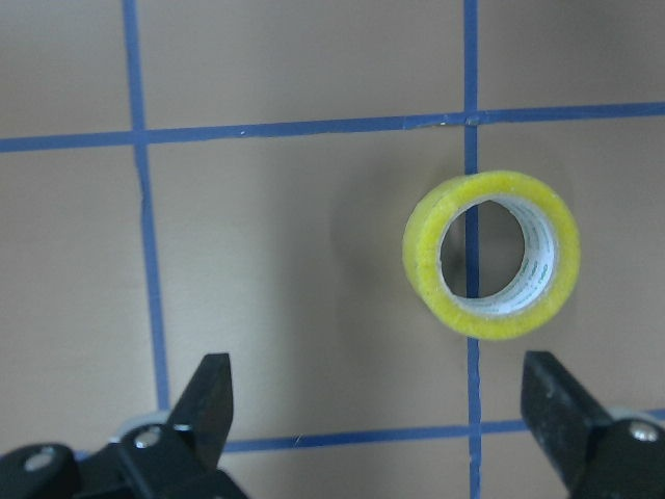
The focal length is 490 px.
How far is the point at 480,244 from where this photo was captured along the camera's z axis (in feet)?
1.20

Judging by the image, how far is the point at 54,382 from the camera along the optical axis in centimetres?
37.0

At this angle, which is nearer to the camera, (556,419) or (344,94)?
(556,419)

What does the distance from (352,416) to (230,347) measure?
0.11 m

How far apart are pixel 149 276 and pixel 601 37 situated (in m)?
0.37

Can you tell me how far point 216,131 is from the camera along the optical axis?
1.137 feet

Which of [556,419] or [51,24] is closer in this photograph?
[556,419]

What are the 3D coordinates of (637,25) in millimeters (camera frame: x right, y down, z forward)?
(211, -158, 344)

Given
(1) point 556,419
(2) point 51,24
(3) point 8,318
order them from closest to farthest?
(1) point 556,419 < (2) point 51,24 < (3) point 8,318

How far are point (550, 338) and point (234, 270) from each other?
0.25 meters

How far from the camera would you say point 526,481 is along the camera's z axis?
0.39 meters

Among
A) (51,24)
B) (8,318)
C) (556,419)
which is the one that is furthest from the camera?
(8,318)

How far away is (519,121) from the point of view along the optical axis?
351mm

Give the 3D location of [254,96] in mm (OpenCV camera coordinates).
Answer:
(-62, -108, 345)

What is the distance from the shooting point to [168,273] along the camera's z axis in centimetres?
36.1

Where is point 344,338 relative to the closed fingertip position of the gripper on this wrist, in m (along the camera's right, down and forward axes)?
(-0.009, 0.030, 0.211)

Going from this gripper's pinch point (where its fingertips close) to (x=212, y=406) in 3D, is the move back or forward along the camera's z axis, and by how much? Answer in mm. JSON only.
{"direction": "back", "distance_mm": 35}

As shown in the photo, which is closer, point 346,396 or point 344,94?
point 344,94

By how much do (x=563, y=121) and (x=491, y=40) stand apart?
0.08m

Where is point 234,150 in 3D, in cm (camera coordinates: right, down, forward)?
(-7.7, -7.0, 35.1)

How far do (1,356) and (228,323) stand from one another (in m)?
0.17

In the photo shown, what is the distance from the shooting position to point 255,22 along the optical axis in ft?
1.11

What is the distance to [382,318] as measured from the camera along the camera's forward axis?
1.210 ft

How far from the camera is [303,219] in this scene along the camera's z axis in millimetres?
358

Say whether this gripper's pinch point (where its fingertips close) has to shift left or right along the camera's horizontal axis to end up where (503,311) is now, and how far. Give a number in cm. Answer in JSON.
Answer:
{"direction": "right", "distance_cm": 9.8}

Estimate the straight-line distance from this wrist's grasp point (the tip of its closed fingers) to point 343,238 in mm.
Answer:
207

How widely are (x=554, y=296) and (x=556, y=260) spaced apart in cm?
2.4
